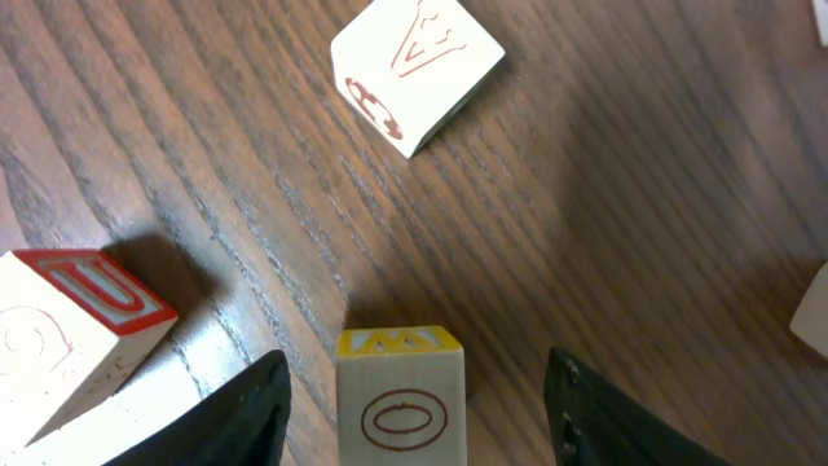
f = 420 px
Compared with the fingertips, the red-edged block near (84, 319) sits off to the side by sixty-seven millimetres to the left.
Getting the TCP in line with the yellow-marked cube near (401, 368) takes two millimetres to the left and seven millimetres up.
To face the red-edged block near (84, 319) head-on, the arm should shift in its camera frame up.
